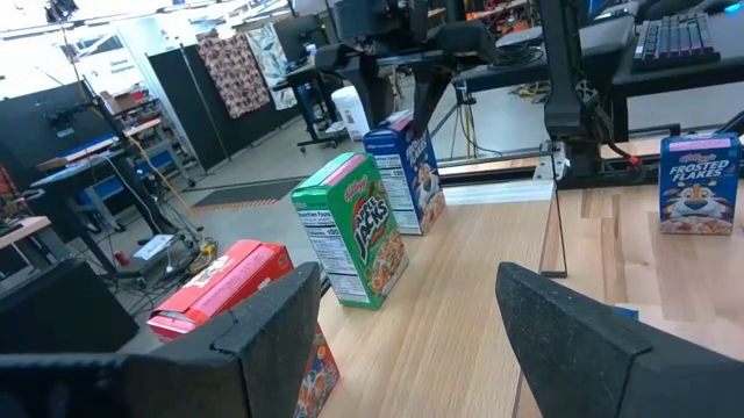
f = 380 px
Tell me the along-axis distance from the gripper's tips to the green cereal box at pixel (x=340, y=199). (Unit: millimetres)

Roughly 184 mm

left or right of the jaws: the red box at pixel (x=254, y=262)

Left

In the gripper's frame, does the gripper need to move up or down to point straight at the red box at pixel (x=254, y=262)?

Down

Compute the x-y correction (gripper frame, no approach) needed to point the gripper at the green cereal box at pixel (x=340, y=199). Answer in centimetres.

3.8 cm left; 3.5 cm down

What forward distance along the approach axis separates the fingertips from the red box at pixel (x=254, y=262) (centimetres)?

Roughly 9.6 cm

